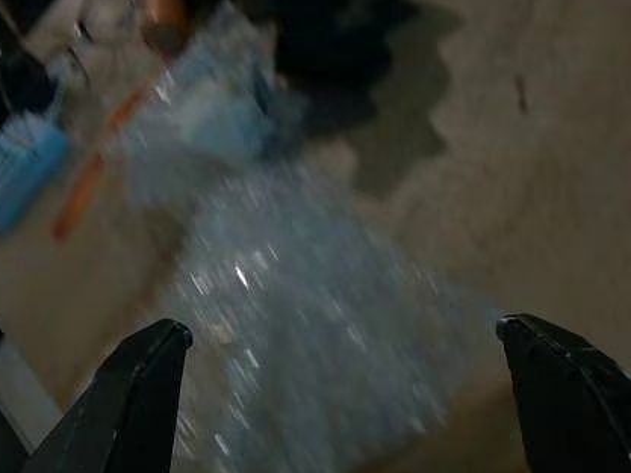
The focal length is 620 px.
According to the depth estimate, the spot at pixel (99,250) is 13.2 in from the camera.
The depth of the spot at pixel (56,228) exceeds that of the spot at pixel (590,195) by 5.7 in.
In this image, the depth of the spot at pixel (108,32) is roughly 17.6 in.
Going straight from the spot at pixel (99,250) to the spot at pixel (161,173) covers 2.8 in.
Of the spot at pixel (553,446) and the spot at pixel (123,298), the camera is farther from the spot at pixel (123,298).
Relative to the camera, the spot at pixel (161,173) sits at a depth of 11.7 in.
